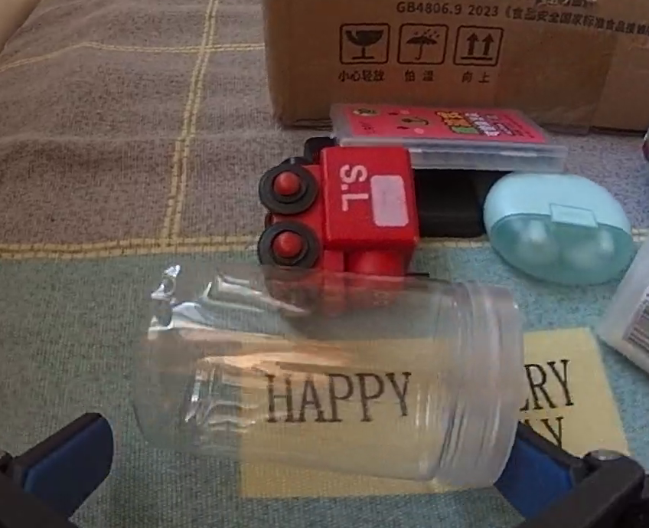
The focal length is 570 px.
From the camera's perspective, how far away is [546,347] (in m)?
0.18

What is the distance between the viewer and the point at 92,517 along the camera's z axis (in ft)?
0.46

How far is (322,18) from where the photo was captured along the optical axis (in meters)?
0.21

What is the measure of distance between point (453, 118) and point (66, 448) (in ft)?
0.63

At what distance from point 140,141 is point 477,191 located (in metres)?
0.14

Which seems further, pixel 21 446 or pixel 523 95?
pixel 523 95

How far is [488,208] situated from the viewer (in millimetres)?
203

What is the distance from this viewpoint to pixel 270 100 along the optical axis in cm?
26.7

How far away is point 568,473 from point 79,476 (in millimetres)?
103

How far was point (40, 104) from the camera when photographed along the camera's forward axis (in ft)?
0.83

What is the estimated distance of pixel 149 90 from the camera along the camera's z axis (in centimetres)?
26.9

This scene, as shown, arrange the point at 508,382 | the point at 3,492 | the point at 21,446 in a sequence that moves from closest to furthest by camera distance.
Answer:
the point at 3,492 → the point at 508,382 → the point at 21,446

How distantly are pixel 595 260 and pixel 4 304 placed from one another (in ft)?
0.70

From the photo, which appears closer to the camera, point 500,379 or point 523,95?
point 500,379

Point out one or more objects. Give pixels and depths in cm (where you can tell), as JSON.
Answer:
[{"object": "clear plastic jar", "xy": [328, 375]}, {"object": "red toy train", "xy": [344, 214], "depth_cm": 17.5}, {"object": "teal earbud case", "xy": [558, 237], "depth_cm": 18.8}, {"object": "pink card case", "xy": [451, 134], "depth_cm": 20.7}]

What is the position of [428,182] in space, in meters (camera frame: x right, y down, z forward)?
(0.040, -0.031, 0.216)

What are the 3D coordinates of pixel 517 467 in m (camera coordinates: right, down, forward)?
(0.043, 0.045, 0.116)

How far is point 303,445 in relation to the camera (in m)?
0.12
